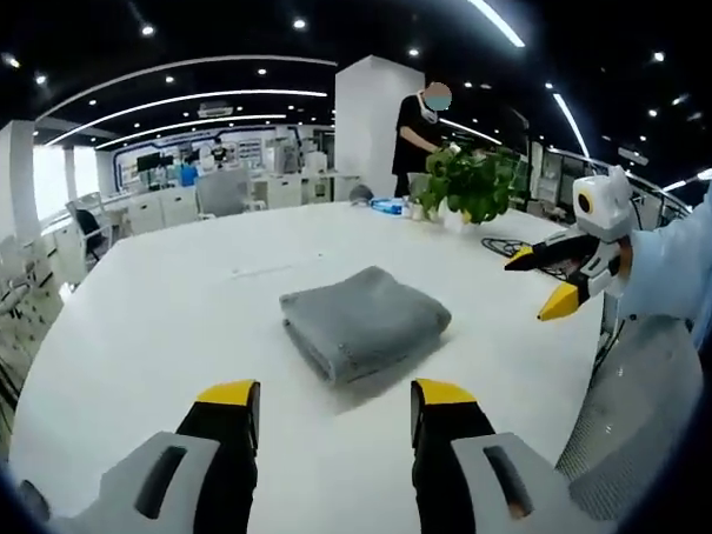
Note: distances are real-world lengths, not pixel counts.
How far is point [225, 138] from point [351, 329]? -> 6.79 meters.
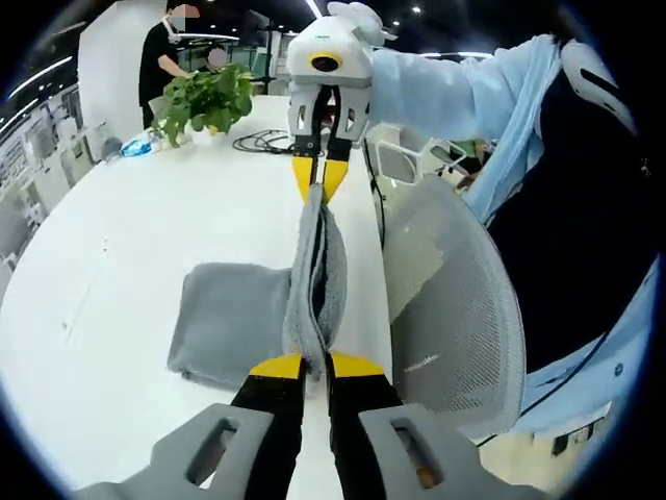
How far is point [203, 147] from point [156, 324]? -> 0.64 meters.
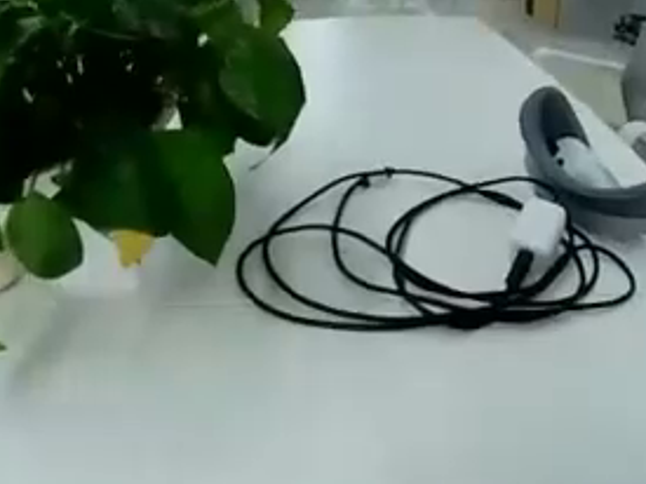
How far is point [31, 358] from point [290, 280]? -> 0.22 meters.
